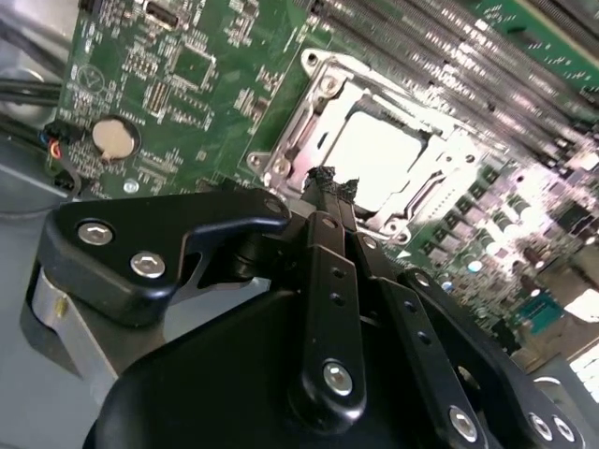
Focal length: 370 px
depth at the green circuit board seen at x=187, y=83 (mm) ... 172
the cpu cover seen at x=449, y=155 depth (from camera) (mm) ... 182
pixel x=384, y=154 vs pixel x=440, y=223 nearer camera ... pixel x=384, y=154
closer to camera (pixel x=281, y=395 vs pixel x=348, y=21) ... pixel x=281, y=395
